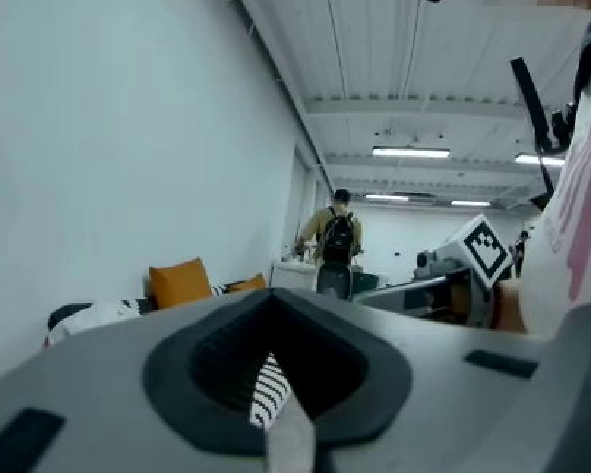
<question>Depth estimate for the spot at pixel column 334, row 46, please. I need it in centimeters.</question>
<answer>About 150 cm.</answer>
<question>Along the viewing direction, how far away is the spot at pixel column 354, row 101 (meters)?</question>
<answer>The spot at pixel column 354, row 101 sits about 2.26 m away.</answer>
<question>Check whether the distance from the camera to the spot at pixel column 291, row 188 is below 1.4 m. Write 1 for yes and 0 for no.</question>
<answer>0</answer>
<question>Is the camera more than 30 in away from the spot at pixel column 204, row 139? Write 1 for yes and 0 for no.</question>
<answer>1</answer>
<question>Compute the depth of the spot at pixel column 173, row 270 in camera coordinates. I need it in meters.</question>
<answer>Maybe 0.98 m.</answer>
